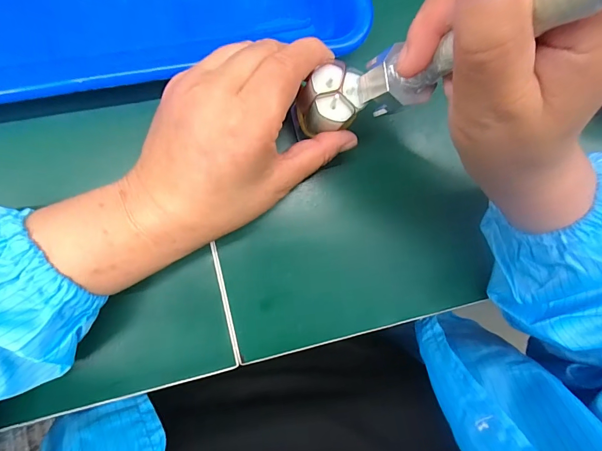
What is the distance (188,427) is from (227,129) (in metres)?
0.168

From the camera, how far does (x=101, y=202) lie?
0.648 feet

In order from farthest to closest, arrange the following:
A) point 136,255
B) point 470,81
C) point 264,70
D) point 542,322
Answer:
1. point 542,322
2. point 136,255
3. point 264,70
4. point 470,81

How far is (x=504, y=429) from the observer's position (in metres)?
0.163

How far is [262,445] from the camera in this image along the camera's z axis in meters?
0.198

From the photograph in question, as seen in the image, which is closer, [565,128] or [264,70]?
[565,128]

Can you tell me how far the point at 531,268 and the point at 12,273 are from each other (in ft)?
0.944

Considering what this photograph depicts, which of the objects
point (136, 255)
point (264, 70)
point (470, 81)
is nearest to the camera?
point (470, 81)

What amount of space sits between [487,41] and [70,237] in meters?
0.200

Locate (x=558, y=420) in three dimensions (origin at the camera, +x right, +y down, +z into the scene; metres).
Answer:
(0.138, 0.105, 0.198)

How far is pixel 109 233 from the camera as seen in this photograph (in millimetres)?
191

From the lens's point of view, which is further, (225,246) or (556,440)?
(225,246)

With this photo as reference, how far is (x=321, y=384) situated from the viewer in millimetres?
256

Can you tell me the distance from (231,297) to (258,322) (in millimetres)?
26

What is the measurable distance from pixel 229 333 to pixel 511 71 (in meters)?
0.220

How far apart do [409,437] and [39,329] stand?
193 millimetres

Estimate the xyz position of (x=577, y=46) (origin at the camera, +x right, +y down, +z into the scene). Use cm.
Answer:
(9.1, -5.9, 12.1)

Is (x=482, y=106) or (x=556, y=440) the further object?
(x=556, y=440)

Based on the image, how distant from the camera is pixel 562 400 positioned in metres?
0.210

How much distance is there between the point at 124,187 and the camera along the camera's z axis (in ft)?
0.668

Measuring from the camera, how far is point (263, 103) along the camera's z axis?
0.557 feet

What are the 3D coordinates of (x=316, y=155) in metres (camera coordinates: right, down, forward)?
(0.009, -0.041, 0.215)

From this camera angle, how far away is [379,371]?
258 mm
